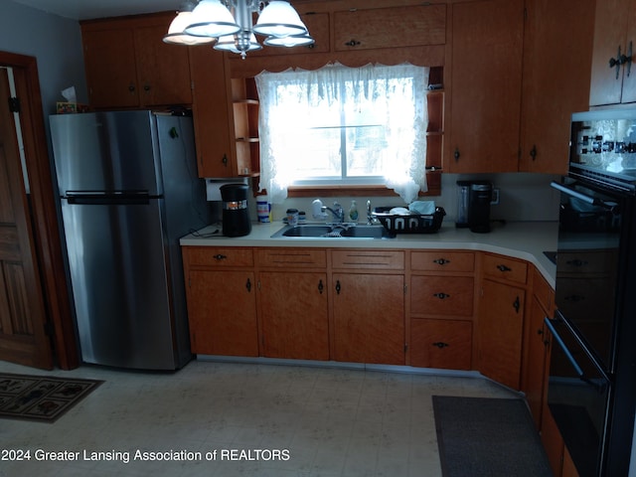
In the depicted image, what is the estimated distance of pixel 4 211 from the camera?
3.18 meters

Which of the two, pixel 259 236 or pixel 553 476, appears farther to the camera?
pixel 259 236

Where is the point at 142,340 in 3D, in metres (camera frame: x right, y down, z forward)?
(-1.12, 0.65, 3.12)

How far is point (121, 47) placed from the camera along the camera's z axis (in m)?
3.23

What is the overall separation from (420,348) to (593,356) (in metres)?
1.58

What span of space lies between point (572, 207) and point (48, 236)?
9.65ft

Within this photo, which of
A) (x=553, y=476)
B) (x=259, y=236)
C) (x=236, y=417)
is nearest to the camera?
(x=553, y=476)

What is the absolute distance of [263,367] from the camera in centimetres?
321

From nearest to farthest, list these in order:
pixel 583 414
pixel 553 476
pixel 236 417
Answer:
pixel 583 414, pixel 553 476, pixel 236 417

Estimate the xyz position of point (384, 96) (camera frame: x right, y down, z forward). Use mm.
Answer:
(436, -934, 3205)

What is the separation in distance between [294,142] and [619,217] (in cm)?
248

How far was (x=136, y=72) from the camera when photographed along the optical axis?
10.6ft

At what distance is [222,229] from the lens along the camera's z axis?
3.34 meters

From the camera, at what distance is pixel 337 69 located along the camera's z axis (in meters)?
3.20

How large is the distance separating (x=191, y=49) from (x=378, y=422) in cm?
253

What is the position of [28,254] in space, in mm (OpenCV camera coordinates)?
(-1859, 105, 3117)

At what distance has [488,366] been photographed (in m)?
2.84

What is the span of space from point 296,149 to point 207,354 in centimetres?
156

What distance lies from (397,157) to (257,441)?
1952 mm

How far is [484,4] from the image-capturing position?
2.75 metres

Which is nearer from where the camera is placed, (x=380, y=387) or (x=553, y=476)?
(x=553, y=476)

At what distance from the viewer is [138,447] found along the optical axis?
2426mm
